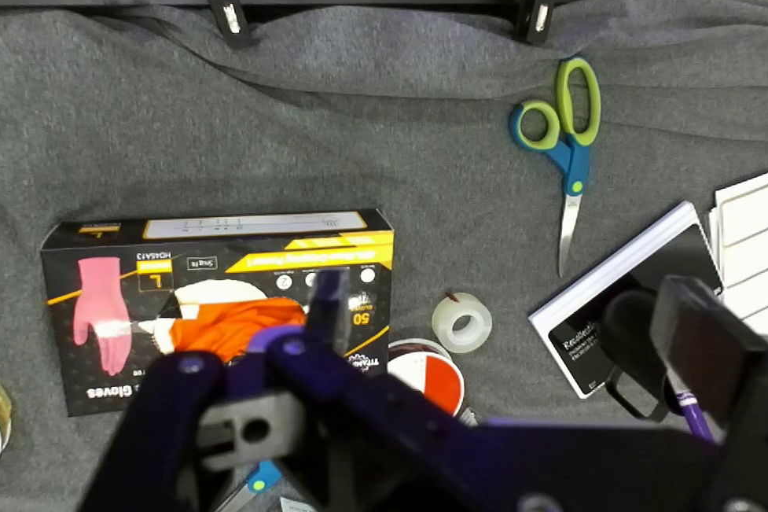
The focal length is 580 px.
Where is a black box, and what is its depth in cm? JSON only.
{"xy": [251, 257], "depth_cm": 41.7}
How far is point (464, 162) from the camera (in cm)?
50.7
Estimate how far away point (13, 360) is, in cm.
44.8
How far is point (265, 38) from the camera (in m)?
0.401
